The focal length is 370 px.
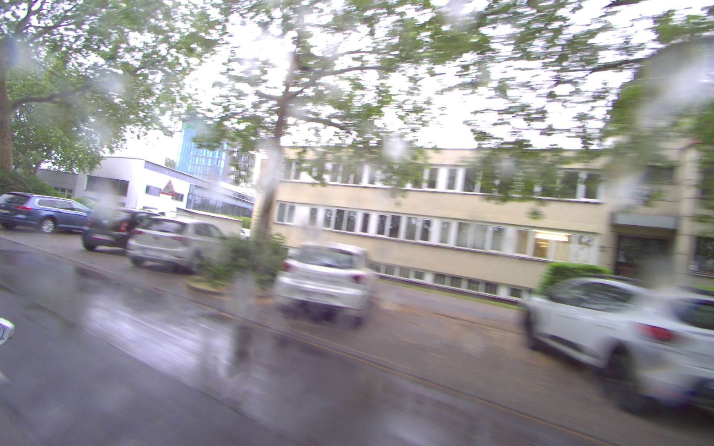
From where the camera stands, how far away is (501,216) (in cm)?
1819

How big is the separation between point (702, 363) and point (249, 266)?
329 inches

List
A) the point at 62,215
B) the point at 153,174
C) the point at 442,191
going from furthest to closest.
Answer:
1. the point at 153,174
2. the point at 442,191
3. the point at 62,215

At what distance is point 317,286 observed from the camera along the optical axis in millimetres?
6580

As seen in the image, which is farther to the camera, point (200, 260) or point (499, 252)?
point (499, 252)

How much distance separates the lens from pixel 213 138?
12949mm

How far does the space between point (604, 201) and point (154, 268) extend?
17838mm

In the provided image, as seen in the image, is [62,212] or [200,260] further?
[62,212]

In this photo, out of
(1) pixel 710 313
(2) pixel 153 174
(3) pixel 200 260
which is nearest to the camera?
(1) pixel 710 313

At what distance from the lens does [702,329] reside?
13.5 feet

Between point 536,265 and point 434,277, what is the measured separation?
4969mm

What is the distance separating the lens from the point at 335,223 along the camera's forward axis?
24.6 metres

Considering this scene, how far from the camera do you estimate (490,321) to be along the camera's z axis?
9456mm

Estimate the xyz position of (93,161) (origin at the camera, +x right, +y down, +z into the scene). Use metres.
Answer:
(-35.21, -9.10, 48.73)

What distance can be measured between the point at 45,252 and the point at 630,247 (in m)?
26.1

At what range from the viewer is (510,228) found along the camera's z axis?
18.0 meters

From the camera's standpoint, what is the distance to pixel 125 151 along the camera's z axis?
53.0 metres

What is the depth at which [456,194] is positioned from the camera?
19324 millimetres

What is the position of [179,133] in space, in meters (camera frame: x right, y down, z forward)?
(-6.81, -3.64, 13.90)

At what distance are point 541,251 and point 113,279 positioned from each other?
73.9 feet

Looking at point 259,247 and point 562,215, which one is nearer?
point 259,247

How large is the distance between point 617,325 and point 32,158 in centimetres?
5663

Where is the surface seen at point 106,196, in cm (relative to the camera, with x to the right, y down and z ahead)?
(-4004, -566, 5838)
